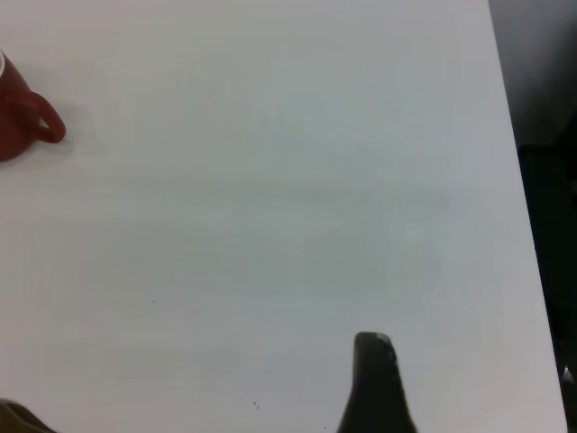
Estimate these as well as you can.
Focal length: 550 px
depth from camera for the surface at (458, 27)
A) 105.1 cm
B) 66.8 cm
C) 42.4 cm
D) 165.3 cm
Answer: B
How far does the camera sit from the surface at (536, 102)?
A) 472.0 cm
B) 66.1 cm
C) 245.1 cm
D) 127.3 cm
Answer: D
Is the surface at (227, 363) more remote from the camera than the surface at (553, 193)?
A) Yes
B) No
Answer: B
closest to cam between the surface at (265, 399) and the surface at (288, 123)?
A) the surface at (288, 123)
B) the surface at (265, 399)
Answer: B
